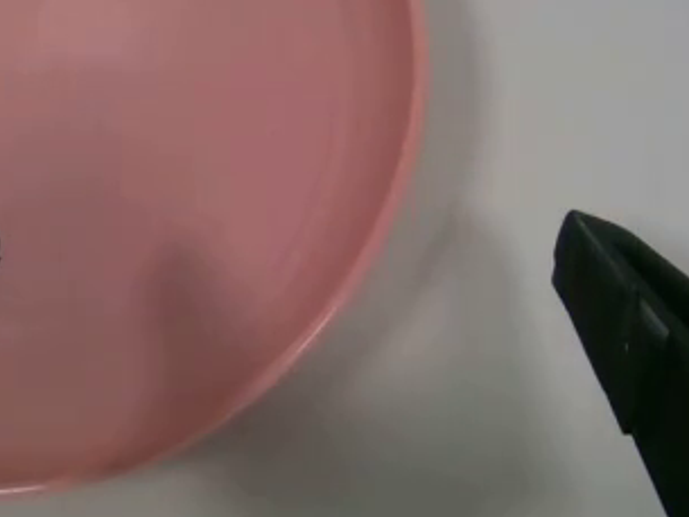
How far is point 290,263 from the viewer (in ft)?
0.462

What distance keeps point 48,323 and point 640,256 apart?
0.109 metres

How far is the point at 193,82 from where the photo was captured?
0.158 m

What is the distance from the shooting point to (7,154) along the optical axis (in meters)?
0.160

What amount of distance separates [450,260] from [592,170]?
31 mm

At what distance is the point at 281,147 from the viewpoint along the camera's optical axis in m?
0.150

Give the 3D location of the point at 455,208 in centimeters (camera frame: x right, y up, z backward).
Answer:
(2.0, 0.9, -14.4)

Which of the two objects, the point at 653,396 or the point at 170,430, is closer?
the point at 653,396

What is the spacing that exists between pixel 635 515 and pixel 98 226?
11.4 centimetres

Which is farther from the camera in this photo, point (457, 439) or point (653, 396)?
point (457, 439)

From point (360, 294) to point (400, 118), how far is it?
0.034 m

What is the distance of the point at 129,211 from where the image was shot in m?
0.153

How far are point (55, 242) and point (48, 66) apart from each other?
0.143ft

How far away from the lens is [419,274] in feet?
0.465

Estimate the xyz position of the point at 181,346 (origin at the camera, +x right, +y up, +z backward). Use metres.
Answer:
(-0.032, -0.017, -0.139)

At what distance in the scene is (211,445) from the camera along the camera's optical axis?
0.451 ft

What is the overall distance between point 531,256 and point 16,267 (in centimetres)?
10.5

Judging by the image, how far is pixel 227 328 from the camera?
139 millimetres

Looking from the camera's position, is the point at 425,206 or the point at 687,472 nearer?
the point at 687,472

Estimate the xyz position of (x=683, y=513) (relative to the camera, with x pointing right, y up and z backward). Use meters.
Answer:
(0.039, -0.030, -0.095)

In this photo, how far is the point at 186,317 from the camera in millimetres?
142
